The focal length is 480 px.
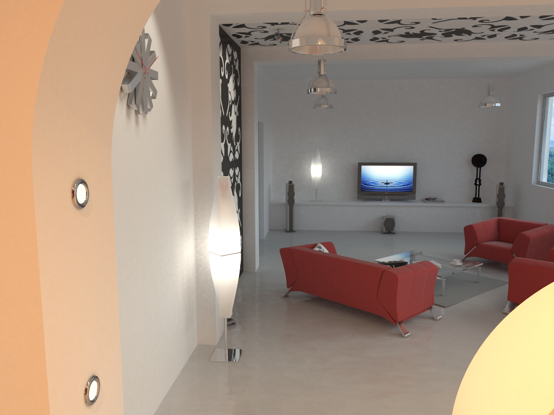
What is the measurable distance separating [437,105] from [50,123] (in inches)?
432

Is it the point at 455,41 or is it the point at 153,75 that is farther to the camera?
the point at 455,41

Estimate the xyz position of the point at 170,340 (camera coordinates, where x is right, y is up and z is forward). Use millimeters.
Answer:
(-917, -1140, 4119)

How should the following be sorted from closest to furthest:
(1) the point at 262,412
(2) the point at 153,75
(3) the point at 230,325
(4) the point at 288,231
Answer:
(2) the point at 153,75 < (1) the point at 262,412 < (3) the point at 230,325 < (4) the point at 288,231

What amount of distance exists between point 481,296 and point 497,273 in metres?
1.31

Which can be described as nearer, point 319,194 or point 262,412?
point 262,412

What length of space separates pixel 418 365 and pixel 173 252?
2.52 metres

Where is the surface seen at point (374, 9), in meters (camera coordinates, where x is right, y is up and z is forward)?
(0.89, 1.81, 4.39)

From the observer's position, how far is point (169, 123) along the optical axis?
13.2 ft

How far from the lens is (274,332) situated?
17.5 feet

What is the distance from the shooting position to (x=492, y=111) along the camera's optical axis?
11109mm

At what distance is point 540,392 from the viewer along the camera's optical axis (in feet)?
4.46

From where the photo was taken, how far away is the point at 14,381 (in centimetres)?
144

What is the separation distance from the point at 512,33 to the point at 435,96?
4.89 meters

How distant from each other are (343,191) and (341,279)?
20.5 feet

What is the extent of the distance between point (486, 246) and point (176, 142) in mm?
5828

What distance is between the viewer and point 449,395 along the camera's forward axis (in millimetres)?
4015

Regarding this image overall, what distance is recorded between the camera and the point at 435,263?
6.97 m

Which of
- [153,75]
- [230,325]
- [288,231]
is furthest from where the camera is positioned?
[288,231]

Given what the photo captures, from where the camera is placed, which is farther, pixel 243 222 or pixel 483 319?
pixel 243 222

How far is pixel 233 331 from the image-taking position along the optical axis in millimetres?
5354

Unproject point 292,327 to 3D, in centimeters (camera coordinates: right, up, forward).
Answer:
(18, -137, 547)

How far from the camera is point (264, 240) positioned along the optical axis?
10184 millimetres
